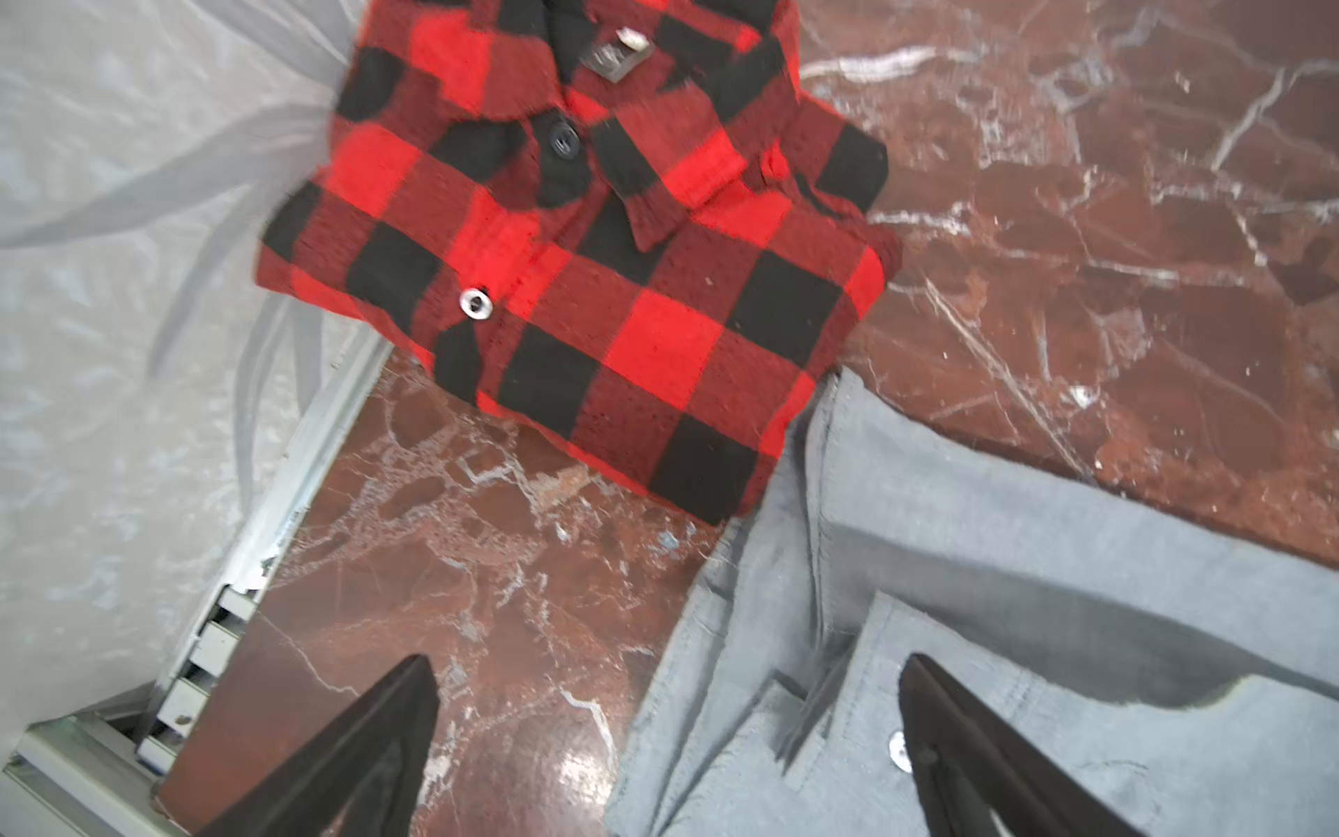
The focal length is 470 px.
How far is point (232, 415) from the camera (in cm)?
29.6
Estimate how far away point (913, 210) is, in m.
0.275
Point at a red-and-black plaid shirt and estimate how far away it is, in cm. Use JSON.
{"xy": [579, 276], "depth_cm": 20.5}
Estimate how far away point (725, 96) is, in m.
0.200
